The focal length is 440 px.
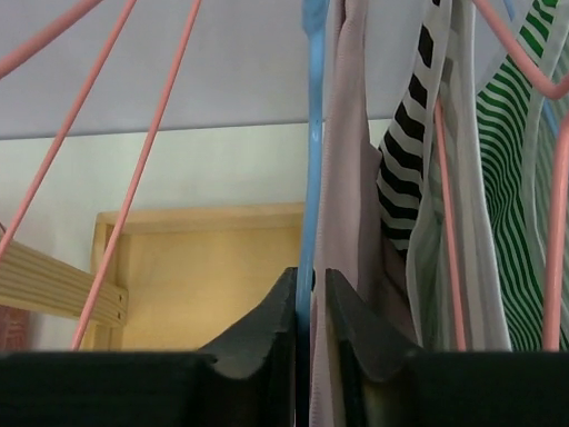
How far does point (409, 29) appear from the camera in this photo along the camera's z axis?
1.662 feet

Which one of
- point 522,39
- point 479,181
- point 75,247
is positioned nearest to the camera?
point 479,181

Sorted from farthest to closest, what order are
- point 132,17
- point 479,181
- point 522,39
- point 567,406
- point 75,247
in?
point 75,247, point 132,17, point 522,39, point 479,181, point 567,406

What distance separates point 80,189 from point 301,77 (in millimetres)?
352

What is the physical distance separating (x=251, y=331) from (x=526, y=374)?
0.066 metres

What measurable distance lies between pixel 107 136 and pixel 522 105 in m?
0.583

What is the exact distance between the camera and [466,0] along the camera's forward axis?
19.5 centimetres

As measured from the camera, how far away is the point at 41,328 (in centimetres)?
56.3

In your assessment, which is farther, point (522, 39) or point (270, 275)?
point (270, 275)

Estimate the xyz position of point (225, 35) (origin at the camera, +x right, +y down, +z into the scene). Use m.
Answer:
(-0.067, -0.204, 0.506)

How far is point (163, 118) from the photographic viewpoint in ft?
2.142

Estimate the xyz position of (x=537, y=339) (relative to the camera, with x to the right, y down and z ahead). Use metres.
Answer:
(0.172, 0.086, 0.281)

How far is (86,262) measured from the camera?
59.7 centimetres

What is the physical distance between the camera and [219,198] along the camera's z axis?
0.629 meters

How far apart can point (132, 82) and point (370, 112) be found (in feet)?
1.110

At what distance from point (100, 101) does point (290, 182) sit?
0.281 metres

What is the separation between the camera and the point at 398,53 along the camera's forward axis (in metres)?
0.545

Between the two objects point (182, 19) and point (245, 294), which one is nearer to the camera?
point (182, 19)

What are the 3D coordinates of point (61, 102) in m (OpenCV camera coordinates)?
(-0.299, -0.149, 0.607)

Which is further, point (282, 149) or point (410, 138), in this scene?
point (282, 149)

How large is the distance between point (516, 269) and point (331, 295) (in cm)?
23.8

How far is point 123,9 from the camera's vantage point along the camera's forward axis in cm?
45.6

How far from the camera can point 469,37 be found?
20.3cm
